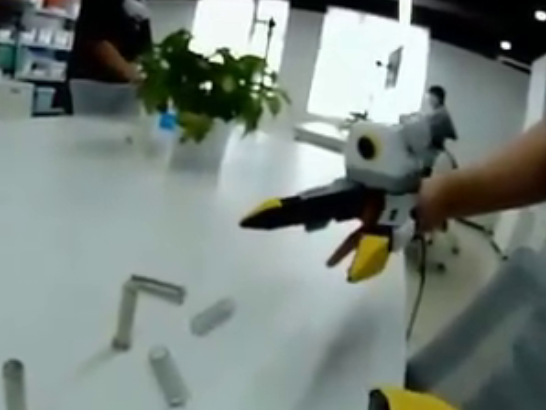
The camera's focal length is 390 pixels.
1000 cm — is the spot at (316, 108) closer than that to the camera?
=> Yes
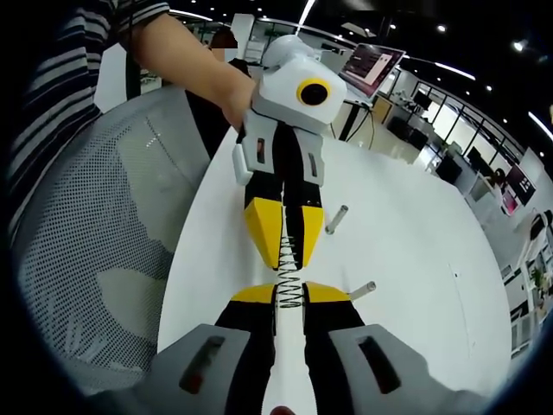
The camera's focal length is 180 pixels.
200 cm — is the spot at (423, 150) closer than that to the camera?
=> No
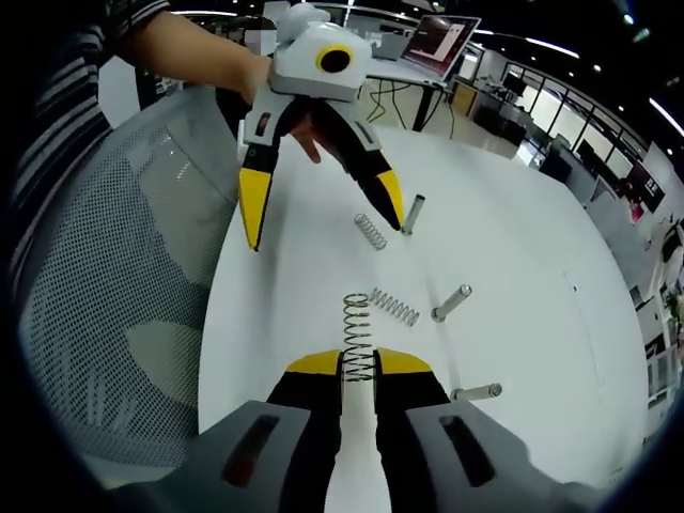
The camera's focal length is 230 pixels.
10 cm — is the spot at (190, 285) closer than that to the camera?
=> No
